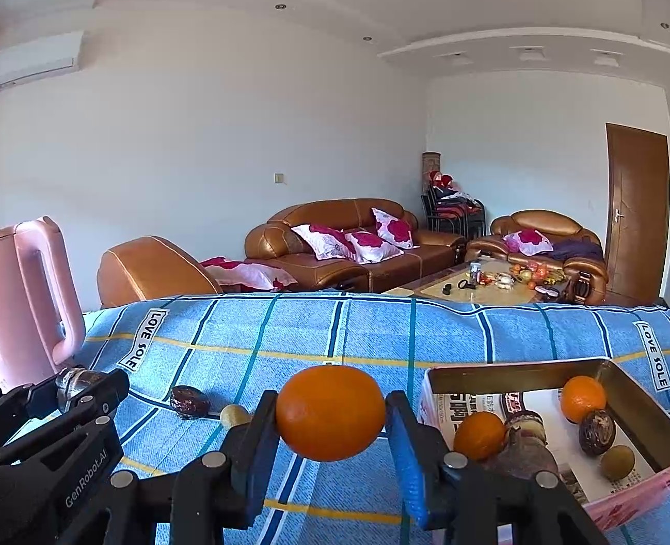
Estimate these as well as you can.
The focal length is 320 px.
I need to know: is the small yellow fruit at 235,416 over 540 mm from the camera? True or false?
False.
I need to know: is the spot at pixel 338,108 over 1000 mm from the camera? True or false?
True.
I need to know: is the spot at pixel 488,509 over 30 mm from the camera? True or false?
True.
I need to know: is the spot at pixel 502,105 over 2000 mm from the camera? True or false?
True.
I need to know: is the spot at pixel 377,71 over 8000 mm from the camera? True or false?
False.
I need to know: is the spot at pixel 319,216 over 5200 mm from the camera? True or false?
False.
